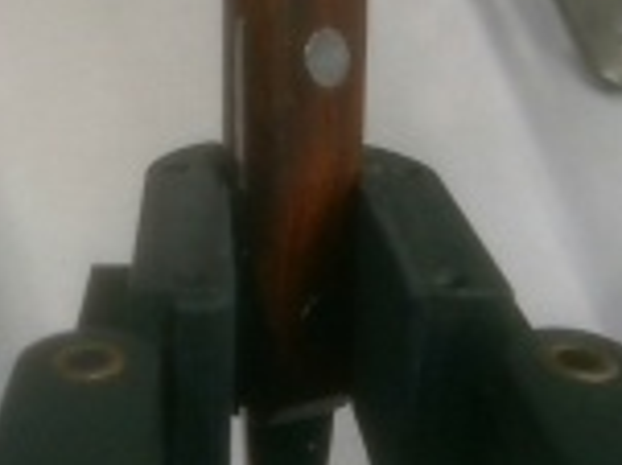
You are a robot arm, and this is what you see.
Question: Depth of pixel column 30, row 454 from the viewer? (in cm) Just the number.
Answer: 5.9

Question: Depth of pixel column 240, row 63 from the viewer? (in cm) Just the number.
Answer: 8.6

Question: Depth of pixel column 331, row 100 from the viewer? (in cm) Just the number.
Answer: 8.6

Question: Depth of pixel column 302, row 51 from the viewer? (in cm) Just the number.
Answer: 8.4

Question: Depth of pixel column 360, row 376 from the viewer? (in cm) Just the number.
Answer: 9.1

